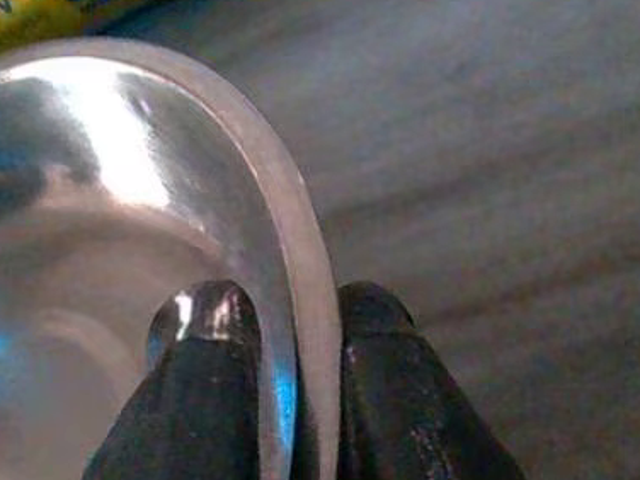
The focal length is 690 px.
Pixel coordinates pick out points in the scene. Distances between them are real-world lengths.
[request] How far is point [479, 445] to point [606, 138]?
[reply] 7.9 centimeters
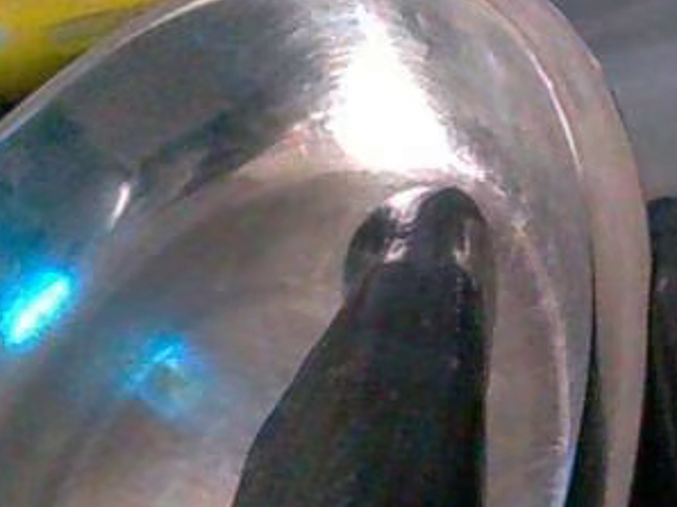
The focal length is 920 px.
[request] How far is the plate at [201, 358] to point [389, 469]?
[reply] 11.1 centimeters
